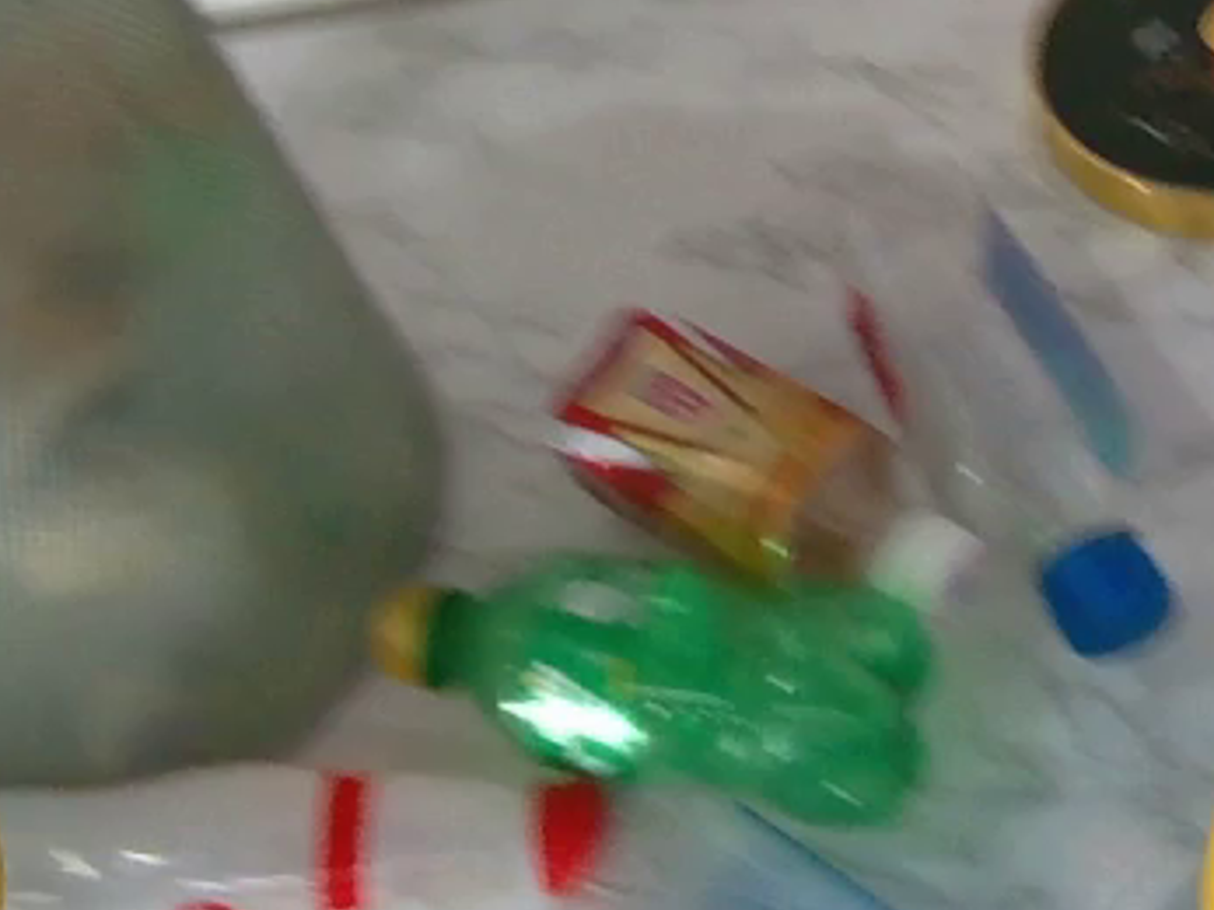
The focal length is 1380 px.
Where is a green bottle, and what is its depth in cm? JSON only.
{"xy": [620, 670], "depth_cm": 35.7}
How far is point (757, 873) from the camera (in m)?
0.317
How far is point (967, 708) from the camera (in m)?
0.379
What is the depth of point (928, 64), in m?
0.537
